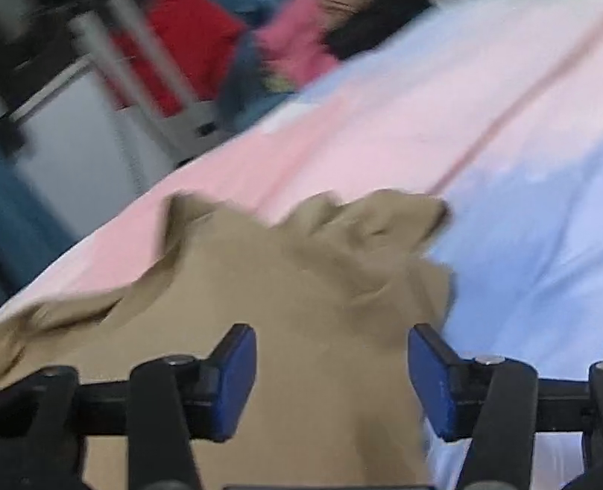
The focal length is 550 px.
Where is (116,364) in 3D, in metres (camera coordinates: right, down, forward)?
(-0.125, 0.081, 0.355)

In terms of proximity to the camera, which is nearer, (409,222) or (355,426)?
(355,426)

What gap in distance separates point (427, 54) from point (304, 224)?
26.9 cm

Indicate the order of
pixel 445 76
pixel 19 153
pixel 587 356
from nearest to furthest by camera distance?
pixel 587 356 → pixel 445 76 → pixel 19 153

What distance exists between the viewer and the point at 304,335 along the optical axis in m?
0.284

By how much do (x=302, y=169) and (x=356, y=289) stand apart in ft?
0.650

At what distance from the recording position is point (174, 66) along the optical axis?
4.065 ft

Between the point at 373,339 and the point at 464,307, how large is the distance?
53 millimetres

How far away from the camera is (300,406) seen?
0.253 m

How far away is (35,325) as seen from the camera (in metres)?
0.474

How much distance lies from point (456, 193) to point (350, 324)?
0.131 metres

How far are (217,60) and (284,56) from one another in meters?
0.169

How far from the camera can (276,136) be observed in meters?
0.538

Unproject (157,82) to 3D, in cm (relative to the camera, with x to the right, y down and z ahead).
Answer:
(-34.9, -38.5, 126.4)

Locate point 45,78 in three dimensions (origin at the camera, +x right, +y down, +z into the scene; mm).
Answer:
(-846, -531, 1630)

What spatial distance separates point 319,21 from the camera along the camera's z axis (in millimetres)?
1274

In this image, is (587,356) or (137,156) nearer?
(587,356)

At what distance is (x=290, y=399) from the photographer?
260 millimetres

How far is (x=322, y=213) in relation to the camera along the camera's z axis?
0.329 metres

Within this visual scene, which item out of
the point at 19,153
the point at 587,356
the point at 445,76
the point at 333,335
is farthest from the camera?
the point at 19,153

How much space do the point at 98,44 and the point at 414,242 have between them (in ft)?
3.087

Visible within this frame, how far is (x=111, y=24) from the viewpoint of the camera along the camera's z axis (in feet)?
3.694

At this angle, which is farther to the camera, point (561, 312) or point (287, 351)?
point (287, 351)
